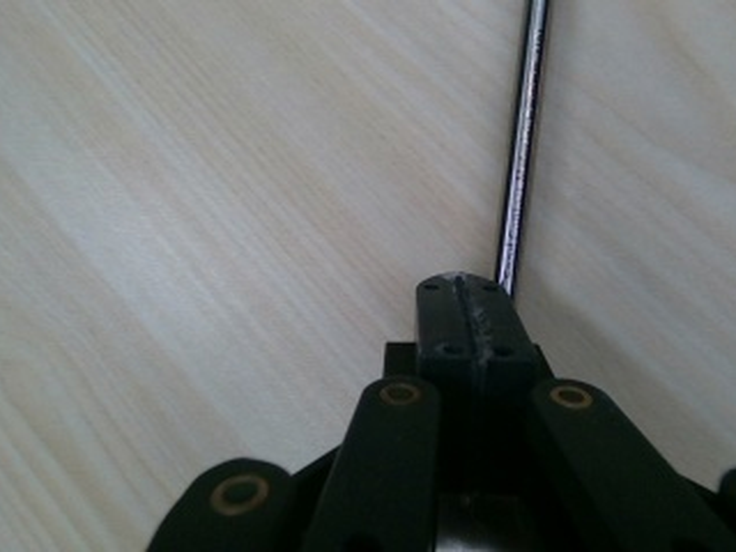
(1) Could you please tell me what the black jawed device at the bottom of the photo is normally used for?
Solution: It is normally used for gripping and holding objects.
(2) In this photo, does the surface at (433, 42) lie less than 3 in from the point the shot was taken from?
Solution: no
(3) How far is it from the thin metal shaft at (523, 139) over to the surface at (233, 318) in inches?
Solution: 3.2 in
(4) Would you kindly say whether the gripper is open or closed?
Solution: The gripper is closed, with its two fingertips together.
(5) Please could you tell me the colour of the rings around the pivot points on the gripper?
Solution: The rings are a brownish-gold colour.
